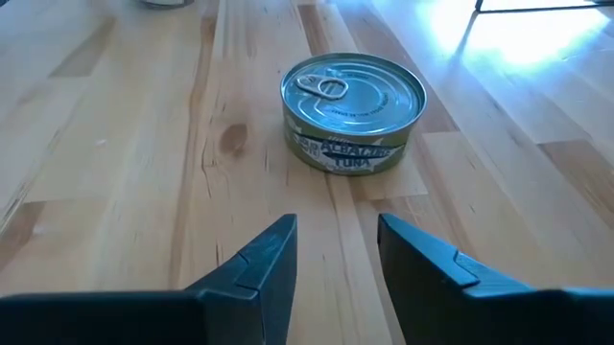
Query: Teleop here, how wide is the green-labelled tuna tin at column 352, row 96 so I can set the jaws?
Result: It's about 7.7 cm across.
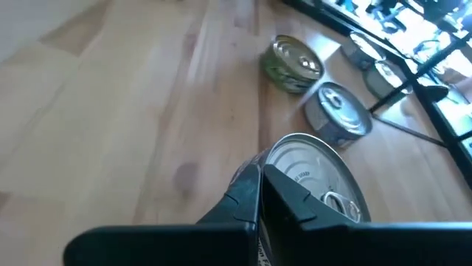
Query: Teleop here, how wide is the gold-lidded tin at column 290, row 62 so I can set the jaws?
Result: It's about 7.5 cm across.
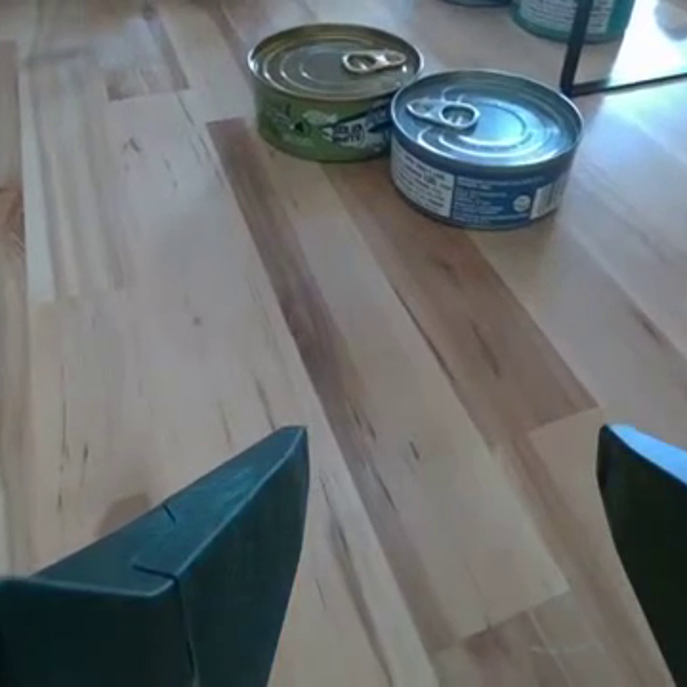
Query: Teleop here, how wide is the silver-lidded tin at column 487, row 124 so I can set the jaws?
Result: It's about 7.8 cm across.
